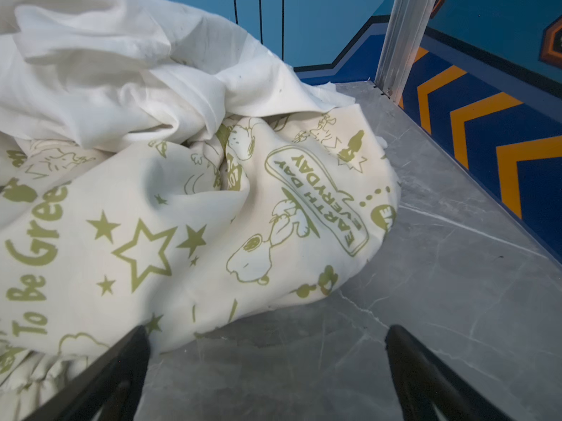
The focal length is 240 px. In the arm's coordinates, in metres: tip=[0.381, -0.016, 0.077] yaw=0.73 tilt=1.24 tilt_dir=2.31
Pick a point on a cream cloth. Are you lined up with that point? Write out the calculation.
Cream cloth: at (162, 231)
Where the gripper would land if lowered straight down: (270, 376)
Gap right in the image ≈ -0.041 m
Gap up in the image ≈ 0.031 m
Image right, in the arm's axes = (cos(yaw), sin(yaw)) = (cos(0.73), sin(0.73)) = (0.745, 0.667)
Image up, in the arm's axes = (-sin(yaw), cos(yaw)) = (-0.667, 0.745)
Move = gap right × image right + gap up × image up = -0.041 × (0.745, 0.667) + 0.031 × (-0.667, 0.745) = (-0.051, -0.004) m
New position = tip + move = (0.381, -0.016) + (-0.051, -0.004) = (0.330, -0.020) m
Distance to move = √((-0.051)² + (-0.004)²) = 0.051 m
Lined up (within 0.02 m)? 0.051 ≥ 0.02, so no
